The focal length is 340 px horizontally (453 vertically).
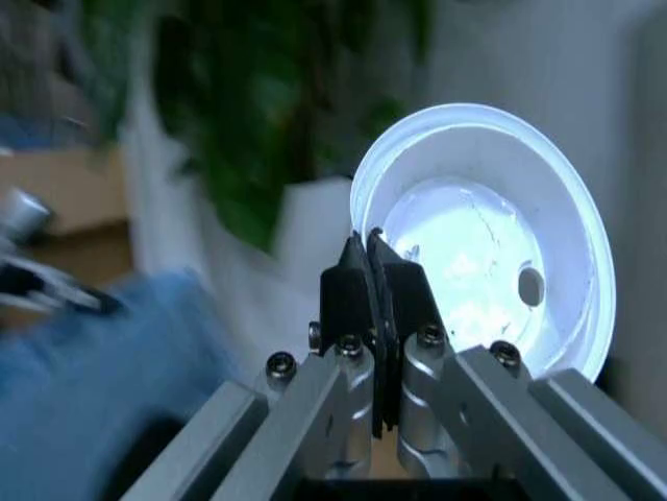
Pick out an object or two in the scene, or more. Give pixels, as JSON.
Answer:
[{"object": "white plastic disc", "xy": [486, 272]}]

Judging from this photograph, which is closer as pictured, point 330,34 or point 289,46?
point 289,46

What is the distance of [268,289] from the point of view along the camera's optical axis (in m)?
0.63

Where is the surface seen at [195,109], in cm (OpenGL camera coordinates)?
(-20.9, 16.4, -51.4)

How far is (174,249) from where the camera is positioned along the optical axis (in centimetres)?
89.7

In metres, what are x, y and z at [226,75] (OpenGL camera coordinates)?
(-0.145, 0.183, -0.463)

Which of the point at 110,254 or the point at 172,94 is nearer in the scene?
the point at 172,94

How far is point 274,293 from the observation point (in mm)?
631

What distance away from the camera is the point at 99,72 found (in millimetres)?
460

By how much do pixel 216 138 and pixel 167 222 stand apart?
480mm

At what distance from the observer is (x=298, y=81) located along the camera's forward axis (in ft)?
1.61

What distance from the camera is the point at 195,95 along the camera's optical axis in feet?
1.67

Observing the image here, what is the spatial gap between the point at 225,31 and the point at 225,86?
5.4cm

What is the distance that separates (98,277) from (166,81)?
2.163 ft

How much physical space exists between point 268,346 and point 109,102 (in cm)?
39.6

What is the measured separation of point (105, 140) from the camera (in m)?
0.49

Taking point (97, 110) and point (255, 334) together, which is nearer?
point (97, 110)

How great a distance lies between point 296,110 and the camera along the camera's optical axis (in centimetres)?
50.5
